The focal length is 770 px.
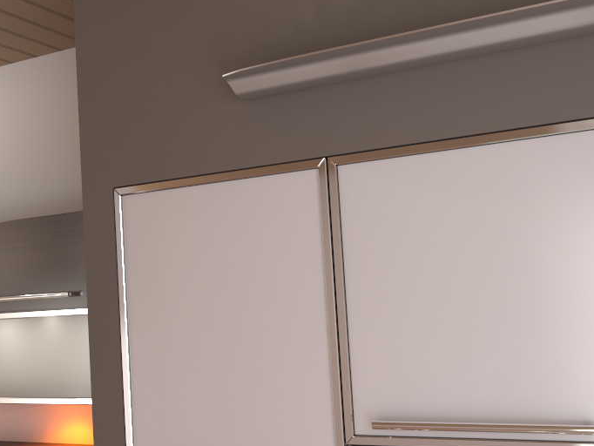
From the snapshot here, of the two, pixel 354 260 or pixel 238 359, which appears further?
pixel 238 359

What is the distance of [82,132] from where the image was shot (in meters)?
2.03

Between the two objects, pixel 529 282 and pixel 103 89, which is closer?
pixel 529 282

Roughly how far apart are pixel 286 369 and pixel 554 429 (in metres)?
0.59

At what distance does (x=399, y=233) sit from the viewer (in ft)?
5.38

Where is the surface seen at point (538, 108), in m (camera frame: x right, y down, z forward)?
(0.47, -0.22, 1.52)

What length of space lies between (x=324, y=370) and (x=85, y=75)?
39.4 inches

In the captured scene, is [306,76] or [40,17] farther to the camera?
[40,17]

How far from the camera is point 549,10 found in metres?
1.42

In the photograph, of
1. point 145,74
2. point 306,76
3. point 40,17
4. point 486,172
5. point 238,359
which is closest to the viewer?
point 486,172

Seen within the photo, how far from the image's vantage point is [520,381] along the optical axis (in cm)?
151

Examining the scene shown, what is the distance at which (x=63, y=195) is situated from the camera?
284 centimetres

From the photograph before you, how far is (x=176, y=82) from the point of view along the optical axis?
1907 mm

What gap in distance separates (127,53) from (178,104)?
22cm

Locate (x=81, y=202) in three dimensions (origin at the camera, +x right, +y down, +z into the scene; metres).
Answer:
(-0.78, -0.07, 2.80)

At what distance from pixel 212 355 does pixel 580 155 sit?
0.93 meters

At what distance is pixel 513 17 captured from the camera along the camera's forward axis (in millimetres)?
1448

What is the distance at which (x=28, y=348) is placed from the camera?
2469 mm

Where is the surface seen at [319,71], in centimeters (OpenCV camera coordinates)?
(5, -32, 166)

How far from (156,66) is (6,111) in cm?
131

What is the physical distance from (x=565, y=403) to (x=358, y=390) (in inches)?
16.8

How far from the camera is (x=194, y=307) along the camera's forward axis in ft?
6.10

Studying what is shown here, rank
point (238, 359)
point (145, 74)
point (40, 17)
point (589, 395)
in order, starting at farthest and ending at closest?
point (40, 17)
point (145, 74)
point (238, 359)
point (589, 395)
